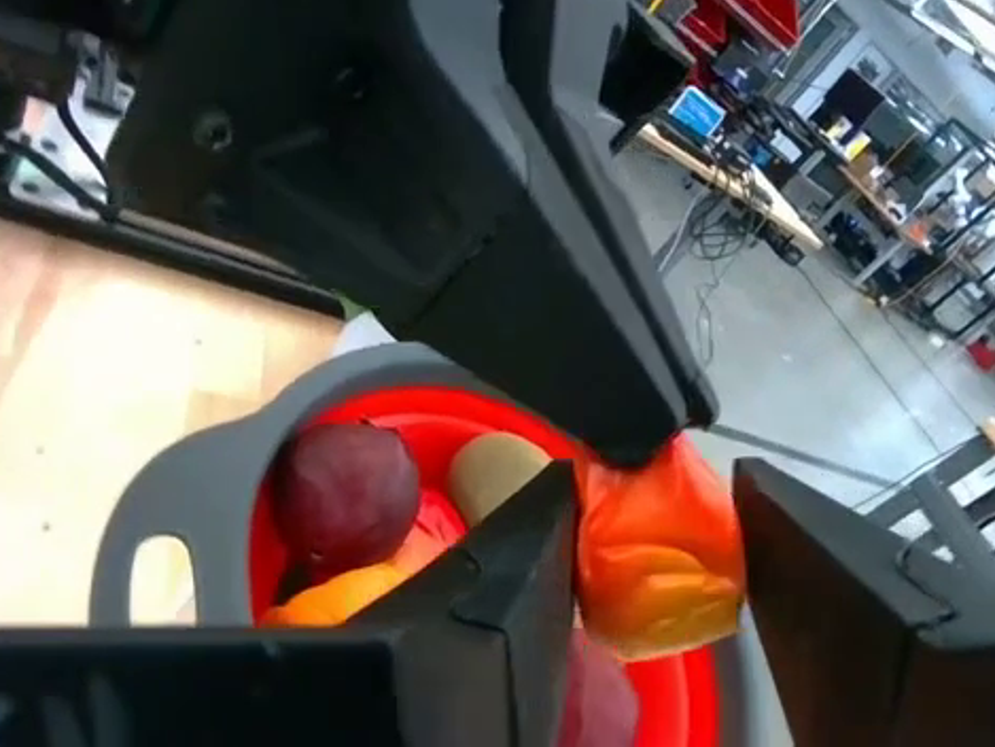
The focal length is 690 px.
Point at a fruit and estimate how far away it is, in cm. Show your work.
Location: (344, 489)
Edge pixels: (277, 506), (418, 492)
Apparent span = √((418 − 277)² + (506 − 492)²) = 142 px
True span ≈ 4.0 cm
Distance from the camera = focal length × true span ÷ apparent span = 690 × 4.0 ÷ 142 = 19.4 cm
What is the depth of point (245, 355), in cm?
49.8
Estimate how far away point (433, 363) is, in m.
0.265
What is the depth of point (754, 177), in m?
2.881
